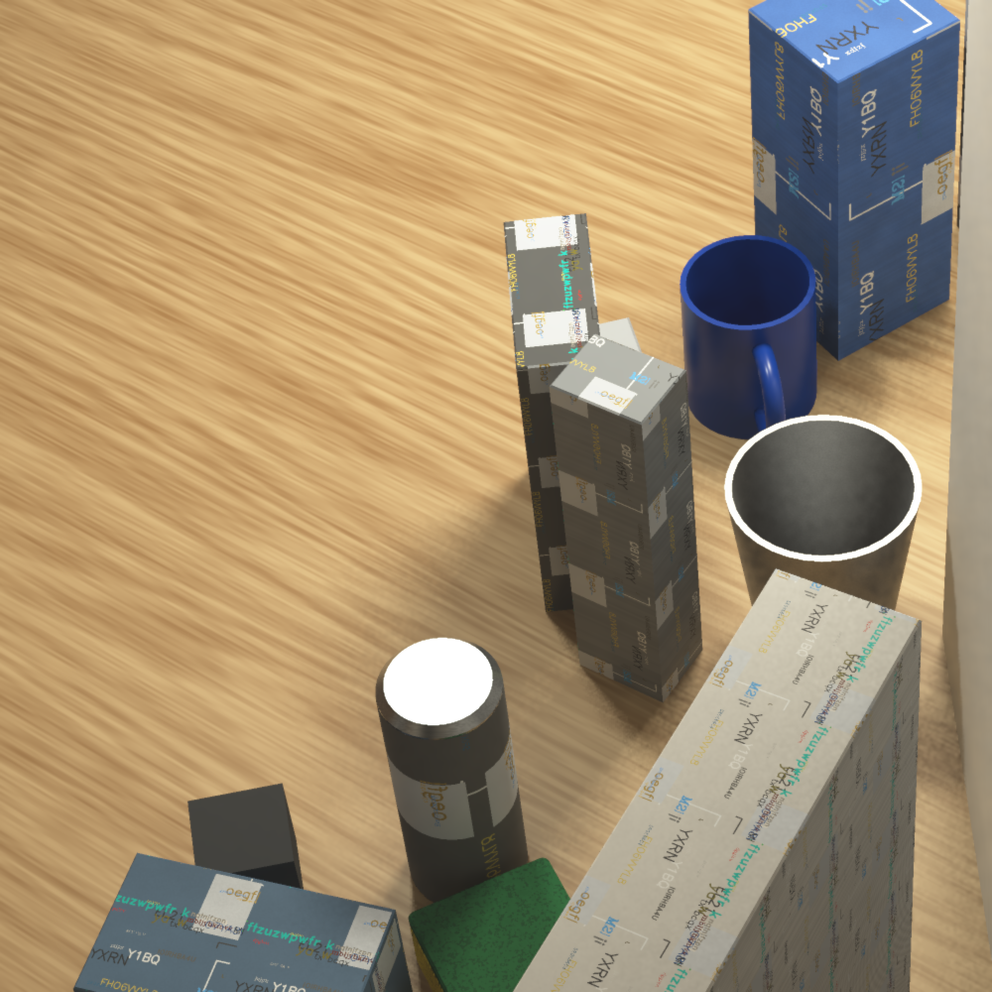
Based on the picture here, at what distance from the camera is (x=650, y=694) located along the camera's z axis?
1.326 m

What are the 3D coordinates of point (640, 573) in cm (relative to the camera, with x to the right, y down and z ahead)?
(6.4, 3.4, 126.1)

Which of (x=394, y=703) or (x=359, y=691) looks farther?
(x=359, y=691)

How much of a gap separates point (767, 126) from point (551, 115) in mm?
230

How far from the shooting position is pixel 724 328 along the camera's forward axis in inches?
54.13

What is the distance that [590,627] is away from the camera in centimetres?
131.5

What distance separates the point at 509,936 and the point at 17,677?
0.997 feet

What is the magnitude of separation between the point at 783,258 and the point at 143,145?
1.342 feet

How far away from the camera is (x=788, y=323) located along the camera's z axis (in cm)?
137.6

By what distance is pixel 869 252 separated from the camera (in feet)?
4.649

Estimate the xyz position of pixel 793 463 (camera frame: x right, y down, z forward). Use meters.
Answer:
(0.136, -0.015, 1.310)

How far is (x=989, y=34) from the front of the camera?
1004 mm

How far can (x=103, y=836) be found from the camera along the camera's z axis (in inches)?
51.29

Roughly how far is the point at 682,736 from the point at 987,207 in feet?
0.790

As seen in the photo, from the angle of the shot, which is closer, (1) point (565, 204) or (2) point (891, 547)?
(2) point (891, 547)

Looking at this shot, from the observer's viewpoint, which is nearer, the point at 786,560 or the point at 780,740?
the point at 780,740

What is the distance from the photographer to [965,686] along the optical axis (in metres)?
1.246
